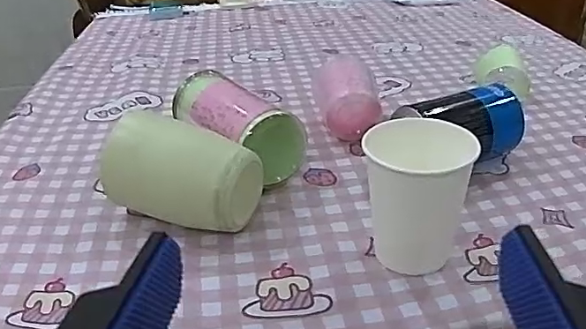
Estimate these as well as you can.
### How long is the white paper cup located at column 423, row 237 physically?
Around 104 millimeters long.

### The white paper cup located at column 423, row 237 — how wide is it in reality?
About 58 millimeters, judging by the image.

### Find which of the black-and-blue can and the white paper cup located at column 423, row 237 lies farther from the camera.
The farther one is the black-and-blue can.

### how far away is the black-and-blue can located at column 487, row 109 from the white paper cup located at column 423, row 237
Close to 165 millimeters.

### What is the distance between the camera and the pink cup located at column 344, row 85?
Roughly 523 millimeters from the viewpoint.

